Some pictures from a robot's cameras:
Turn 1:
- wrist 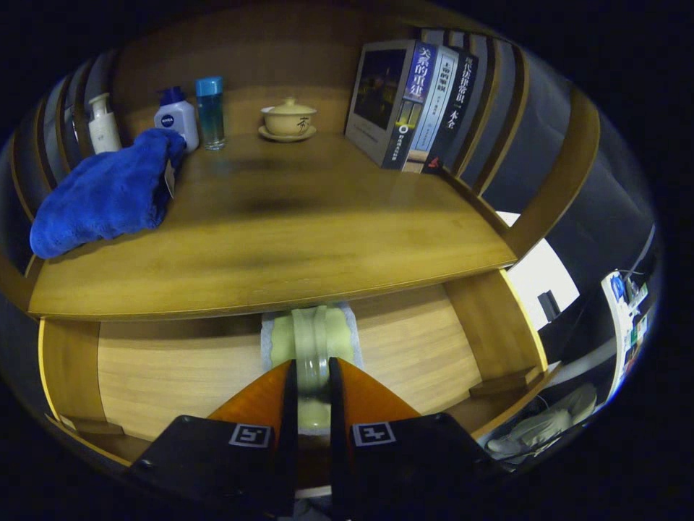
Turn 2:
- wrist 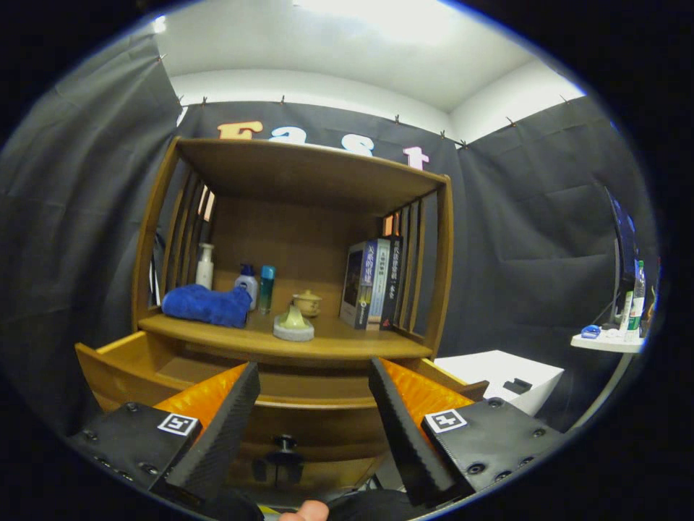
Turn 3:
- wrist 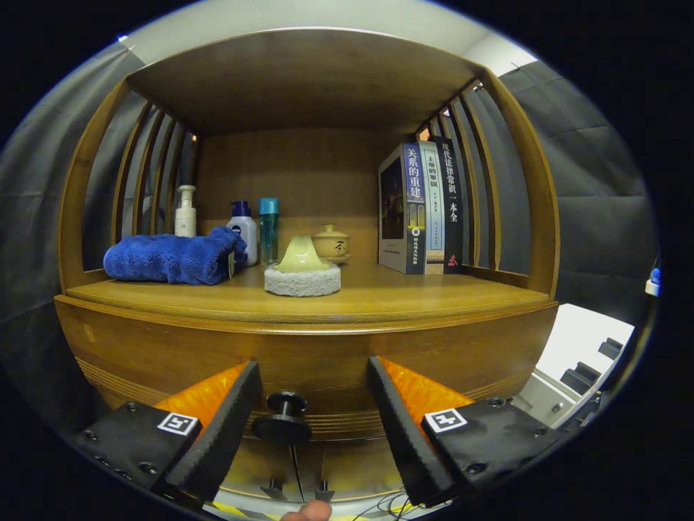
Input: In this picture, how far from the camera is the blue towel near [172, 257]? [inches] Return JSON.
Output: {"answer_in": 8.6}
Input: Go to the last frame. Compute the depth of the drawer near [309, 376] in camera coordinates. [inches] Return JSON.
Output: {"answer_in": 5.6}
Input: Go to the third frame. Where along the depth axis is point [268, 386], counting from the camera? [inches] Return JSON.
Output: {"answer_in": 5.5}
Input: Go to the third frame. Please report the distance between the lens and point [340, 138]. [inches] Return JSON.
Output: {"answer_in": 20.0}
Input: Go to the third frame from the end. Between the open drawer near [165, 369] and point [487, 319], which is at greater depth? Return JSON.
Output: {"answer": "point [487, 319]"}
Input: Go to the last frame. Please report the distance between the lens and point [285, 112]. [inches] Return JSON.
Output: {"answer_in": 15.8}
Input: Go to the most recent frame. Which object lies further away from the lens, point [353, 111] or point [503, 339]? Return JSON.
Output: {"answer": "point [353, 111]"}
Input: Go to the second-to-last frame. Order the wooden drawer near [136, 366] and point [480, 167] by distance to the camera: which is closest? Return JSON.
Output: {"answer": "wooden drawer near [136, 366]"}
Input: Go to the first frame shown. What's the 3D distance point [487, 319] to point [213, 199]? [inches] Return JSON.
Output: {"answer_in": 13.0}
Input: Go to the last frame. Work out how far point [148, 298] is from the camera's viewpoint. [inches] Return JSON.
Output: {"answer_in": 5.8}
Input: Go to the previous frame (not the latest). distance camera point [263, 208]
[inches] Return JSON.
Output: {"answer_in": 27.4}
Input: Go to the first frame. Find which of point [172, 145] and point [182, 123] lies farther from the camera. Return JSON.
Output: {"answer": "point [182, 123]"}
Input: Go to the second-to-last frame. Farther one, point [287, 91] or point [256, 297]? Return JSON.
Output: {"answer": "point [287, 91]"}
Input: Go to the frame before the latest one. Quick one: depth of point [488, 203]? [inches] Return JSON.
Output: {"answer_in": 53.1}
